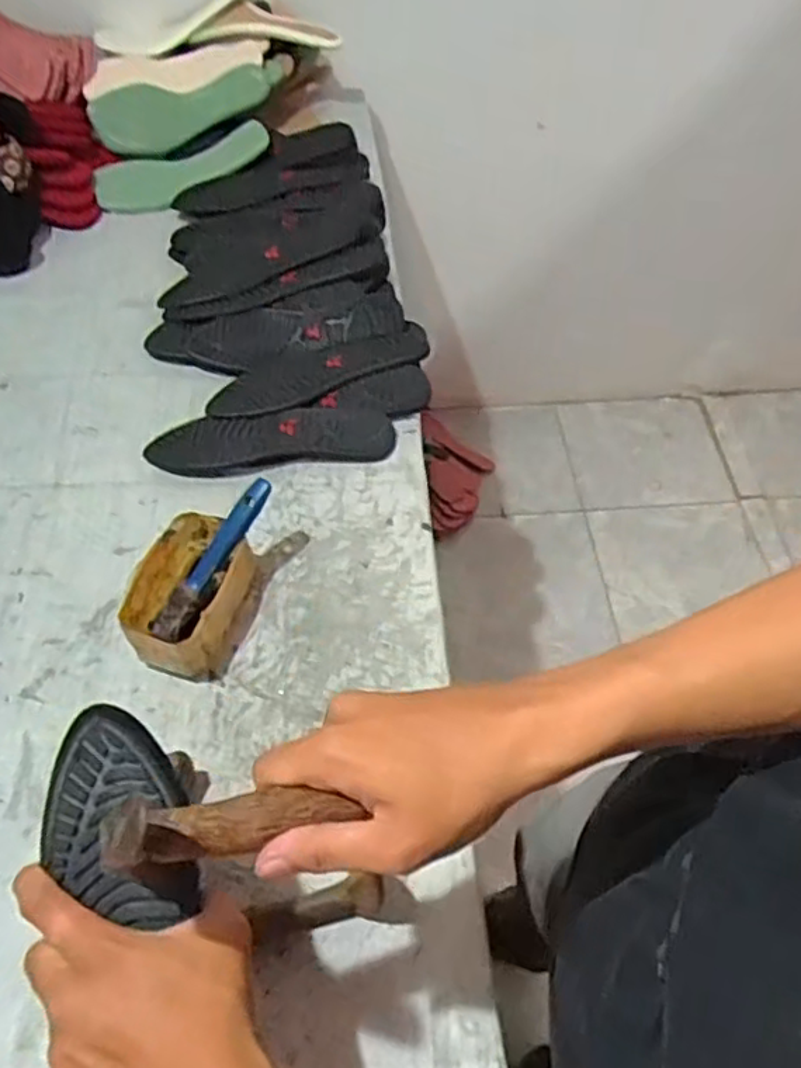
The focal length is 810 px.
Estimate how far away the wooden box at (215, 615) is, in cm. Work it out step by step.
Opposite edges: (223, 520), (155, 670)
Actual size across the line of sight ≈ 14.1 cm
Size in pixels = √((223 - 155)² + (670 - 520)²) = 165 px
Distance = focal length × actual size / size in pixels = 810 × 14.1 / 165 = 69.2 cm
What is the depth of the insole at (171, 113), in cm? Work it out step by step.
Opposite edges: (87, 112), (284, 77)
Actual size across the line of sight ≈ 26.5 cm
Size in pixels = √((284 - 87)² + (112 - 77)²) = 200 px
Distance = focal length × actual size / size in pixels = 810 × 26.5 / 200 = 107.3 cm
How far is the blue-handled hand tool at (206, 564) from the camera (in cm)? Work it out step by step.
Opposite edges: (265, 480), (160, 639)
Actual size across the line of sight ≈ 16.3 cm
Size in pixels = √((265 - 160)² + (639 - 480)²) = 191 px
Distance = focal length × actual size / size in pixels = 810 × 16.3 / 191 = 69.1 cm
